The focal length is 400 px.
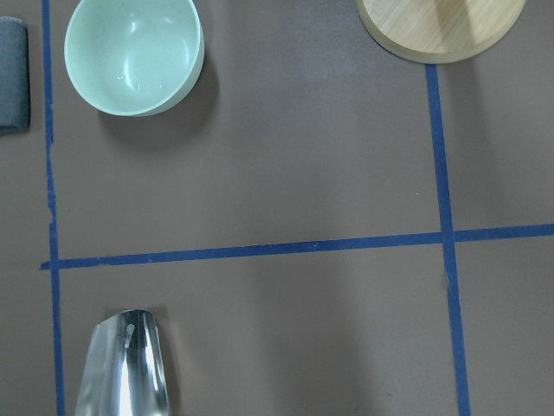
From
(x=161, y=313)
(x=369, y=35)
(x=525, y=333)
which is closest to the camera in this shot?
(x=525, y=333)

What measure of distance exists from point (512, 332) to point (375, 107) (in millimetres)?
232

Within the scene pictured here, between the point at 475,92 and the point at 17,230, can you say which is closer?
the point at 475,92

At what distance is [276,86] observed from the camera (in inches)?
15.53

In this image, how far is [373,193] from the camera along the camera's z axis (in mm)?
372

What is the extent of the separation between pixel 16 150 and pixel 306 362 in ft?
1.276

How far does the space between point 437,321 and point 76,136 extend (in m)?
0.410

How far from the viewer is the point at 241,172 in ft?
1.302

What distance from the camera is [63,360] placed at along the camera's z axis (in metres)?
0.426

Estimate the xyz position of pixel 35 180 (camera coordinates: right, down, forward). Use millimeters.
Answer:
(-268, -29, 441)

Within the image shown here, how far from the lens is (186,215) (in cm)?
40.6

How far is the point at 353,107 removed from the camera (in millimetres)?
379

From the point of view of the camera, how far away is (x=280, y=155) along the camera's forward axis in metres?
0.390

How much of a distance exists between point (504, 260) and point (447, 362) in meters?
0.103

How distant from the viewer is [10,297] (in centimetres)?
44.1

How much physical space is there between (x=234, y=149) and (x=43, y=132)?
8.68 inches

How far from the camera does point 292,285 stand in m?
0.383

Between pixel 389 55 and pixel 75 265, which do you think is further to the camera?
pixel 75 265

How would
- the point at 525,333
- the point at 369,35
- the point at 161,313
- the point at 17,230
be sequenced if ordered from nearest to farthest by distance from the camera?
the point at 525,333
the point at 369,35
the point at 161,313
the point at 17,230

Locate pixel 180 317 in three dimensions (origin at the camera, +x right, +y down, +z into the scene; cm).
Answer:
(-9.8, 11.2, 40.3)

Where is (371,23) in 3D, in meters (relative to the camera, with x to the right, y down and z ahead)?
(0.087, -0.169, 0.370)

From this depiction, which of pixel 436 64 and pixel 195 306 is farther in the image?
pixel 195 306

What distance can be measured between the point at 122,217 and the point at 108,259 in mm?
47
